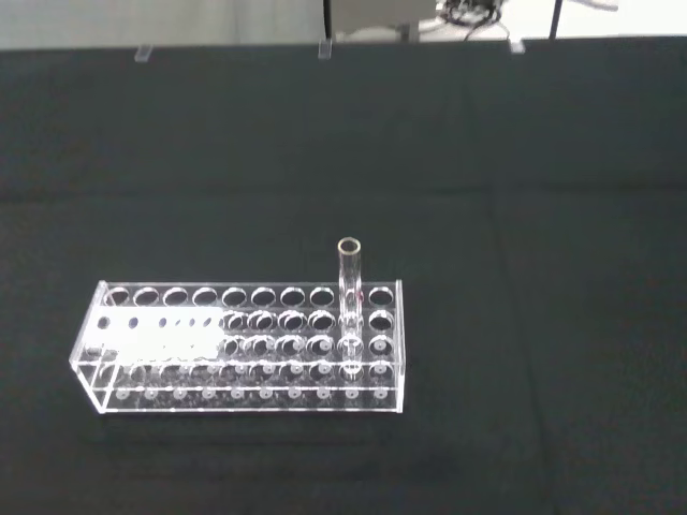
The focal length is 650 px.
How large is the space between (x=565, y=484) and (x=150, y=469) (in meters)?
0.314

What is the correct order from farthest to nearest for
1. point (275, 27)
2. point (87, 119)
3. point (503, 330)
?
point (275, 27), point (87, 119), point (503, 330)

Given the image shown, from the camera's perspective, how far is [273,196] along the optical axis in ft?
2.384

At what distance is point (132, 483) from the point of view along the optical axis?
501mm

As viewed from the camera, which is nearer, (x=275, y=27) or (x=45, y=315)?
(x=45, y=315)

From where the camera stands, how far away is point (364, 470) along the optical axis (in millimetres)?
504

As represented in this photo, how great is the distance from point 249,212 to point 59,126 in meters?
0.302

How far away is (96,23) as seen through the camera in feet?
3.853

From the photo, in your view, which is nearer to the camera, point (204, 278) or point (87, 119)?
point (204, 278)

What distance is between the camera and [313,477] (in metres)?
0.501

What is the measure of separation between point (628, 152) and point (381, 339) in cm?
42.8

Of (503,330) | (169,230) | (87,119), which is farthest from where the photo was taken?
(87,119)

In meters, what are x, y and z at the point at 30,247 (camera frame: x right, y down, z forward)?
(-0.324, -0.012, 0.679)

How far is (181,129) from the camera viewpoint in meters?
0.818

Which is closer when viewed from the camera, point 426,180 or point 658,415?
point 658,415

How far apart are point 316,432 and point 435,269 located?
0.684 ft

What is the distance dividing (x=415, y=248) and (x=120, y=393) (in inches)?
12.21

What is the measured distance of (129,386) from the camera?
532mm

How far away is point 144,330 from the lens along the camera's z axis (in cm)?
53.0

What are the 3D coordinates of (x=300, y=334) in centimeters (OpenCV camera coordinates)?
(-3.8, 6.1, 52.7)

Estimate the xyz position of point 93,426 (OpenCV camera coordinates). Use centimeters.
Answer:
(-20.4, 13.6, 53.5)

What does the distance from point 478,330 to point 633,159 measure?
32.4cm

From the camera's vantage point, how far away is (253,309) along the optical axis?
0.536 meters
